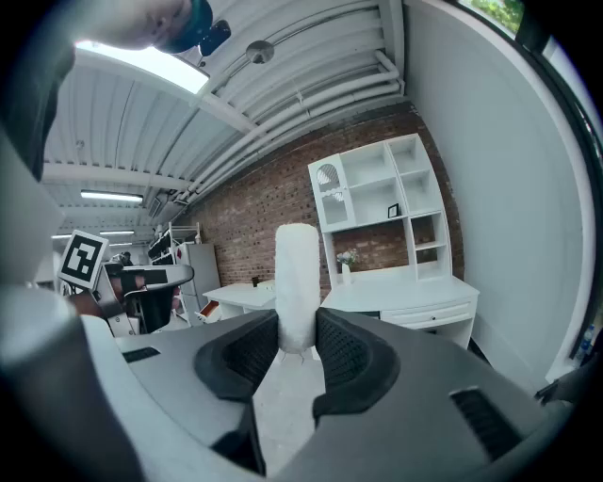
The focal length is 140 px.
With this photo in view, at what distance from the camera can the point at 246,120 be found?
146.7cm

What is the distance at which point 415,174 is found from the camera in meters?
0.91

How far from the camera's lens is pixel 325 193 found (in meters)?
1.19

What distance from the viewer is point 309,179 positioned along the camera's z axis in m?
1.60

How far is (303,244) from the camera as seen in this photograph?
0.10 m

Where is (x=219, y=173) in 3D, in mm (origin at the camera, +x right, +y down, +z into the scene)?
(-1264, -1001, 1963)

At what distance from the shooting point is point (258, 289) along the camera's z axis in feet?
5.47

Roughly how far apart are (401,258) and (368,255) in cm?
32.5

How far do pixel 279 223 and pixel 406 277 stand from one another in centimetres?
150.0

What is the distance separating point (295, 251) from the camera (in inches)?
4.01

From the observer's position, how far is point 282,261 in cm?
10.3

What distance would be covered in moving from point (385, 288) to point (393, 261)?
1.376 feet

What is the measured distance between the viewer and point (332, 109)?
1189mm

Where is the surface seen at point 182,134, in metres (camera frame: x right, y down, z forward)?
(-1.627, -1.435, 1.375)

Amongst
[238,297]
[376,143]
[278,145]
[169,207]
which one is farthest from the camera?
[169,207]

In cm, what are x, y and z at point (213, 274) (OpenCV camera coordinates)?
(-152.2, 66.4, 225.8)

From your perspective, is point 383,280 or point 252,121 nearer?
point 383,280

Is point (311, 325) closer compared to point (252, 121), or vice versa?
point (311, 325)

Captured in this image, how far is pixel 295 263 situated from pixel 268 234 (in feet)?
6.02

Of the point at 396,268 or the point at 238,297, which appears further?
the point at 238,297

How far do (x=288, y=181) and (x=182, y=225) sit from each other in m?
3.43

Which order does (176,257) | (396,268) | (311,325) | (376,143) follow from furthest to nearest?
(176,257) > (396,268) > (376,143) > (311,325)

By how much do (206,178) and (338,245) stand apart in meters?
2.45
